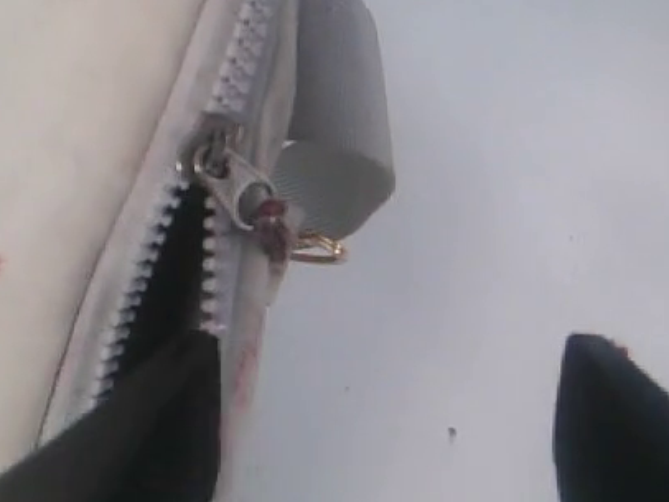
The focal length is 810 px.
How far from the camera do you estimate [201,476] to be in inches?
4.75

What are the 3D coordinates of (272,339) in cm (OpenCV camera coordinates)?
(-2.2, 3.1, 29.7)

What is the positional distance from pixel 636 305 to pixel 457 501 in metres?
0.13

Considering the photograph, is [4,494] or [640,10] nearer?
[4,494]

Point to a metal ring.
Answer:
(322, 247)

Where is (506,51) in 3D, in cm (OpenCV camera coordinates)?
(8.1, -9.3, 36.9)

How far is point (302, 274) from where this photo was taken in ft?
1.00

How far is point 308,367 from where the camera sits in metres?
0.30

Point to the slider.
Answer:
[215, 157]

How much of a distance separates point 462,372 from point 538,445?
0.05m

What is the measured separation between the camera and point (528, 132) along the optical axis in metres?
0.37

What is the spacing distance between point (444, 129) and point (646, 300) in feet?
0.44

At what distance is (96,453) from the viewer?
0.09m

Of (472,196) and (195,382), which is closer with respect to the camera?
(195,382)

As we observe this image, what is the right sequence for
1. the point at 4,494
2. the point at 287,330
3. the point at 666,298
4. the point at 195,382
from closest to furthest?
the point at 4,494 < the point at 195,382 < the point at 287,330 < the point at 666,298

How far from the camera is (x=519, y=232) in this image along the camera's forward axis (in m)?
0.36

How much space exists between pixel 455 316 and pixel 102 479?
0.858ft

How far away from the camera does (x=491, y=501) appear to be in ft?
1.09

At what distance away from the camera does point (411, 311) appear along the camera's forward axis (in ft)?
1.06
